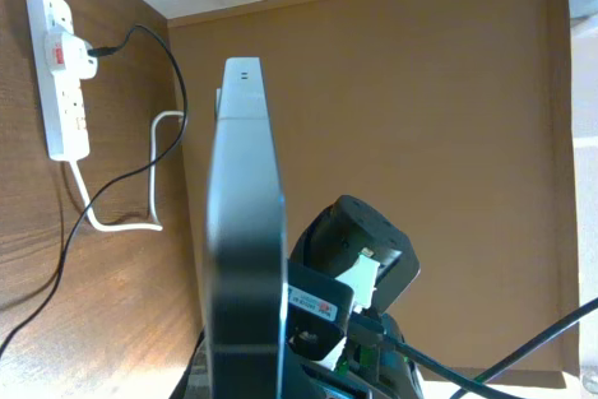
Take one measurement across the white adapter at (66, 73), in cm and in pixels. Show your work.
Real size ≈ 7.1 cm
Opposite edges: (37, 78), (96, 69)
Size in the image = √((96 − 37)² + (78 − 69)²) = 60 px
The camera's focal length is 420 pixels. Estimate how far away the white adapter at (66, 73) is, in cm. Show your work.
Depth = focal length × real size ÷ size in the image = 420 × 7.1 ÷ 60 = 49.7 cm
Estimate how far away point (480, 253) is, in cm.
84.5
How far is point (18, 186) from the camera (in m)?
0.466
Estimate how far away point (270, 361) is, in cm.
5.9
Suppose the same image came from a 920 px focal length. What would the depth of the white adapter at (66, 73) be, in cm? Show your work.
Depth = focal length × real size ÷ size in the image = 920 × 7.1 ÷ 60 = 108.9 cm
